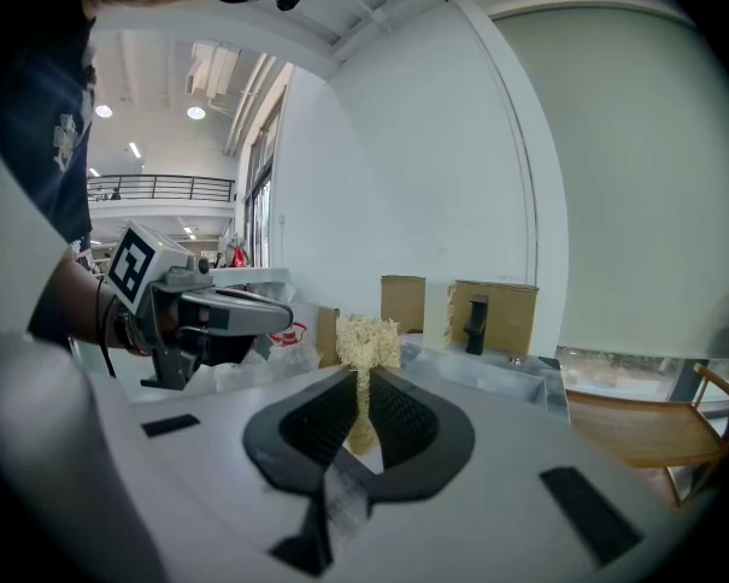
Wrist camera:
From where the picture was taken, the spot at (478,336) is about 471 millimeters away.
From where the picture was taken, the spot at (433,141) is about 588 millimeters away.
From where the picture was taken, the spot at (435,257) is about 670 millimeters away.
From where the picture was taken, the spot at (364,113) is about 805 millimeters away.
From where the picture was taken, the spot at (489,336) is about 524 millimeters away.
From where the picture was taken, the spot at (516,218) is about 451 millimeters away.
